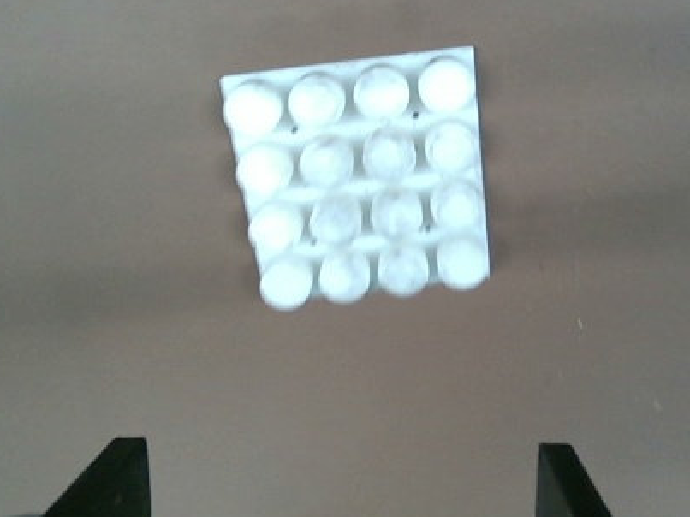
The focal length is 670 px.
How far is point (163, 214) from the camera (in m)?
0.363
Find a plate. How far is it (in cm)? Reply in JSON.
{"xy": [356, 182], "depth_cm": 35.1}
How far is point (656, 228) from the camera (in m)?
0.370
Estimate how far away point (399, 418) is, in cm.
41.0
